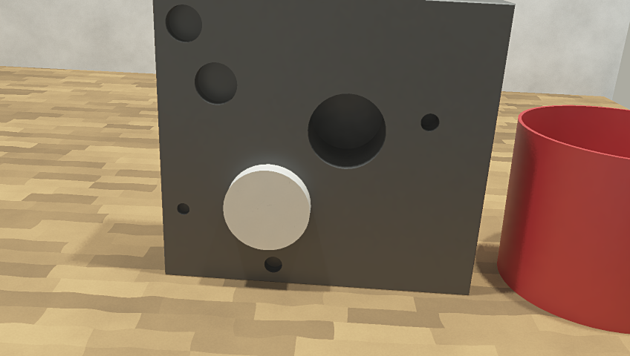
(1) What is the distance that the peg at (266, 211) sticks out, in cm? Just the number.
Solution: 0.9
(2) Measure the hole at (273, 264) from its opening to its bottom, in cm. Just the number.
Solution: 0.6
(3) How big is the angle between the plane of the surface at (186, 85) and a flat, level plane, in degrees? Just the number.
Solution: 90
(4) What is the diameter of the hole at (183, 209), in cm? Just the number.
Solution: 0.7
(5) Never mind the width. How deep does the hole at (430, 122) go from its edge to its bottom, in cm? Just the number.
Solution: 1.1
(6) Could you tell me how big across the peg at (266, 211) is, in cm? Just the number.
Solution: 4.3
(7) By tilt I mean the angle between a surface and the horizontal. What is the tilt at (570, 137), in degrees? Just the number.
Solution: 89
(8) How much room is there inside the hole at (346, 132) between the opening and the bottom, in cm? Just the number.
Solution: 3.3
